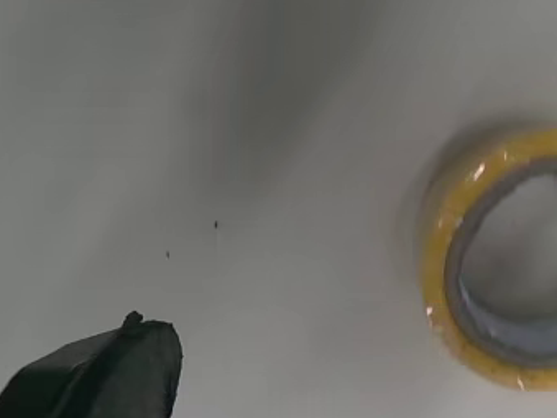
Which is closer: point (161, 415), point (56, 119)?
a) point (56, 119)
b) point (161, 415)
b
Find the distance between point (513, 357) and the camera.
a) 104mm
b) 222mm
a
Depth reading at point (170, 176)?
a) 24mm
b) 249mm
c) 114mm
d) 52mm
c
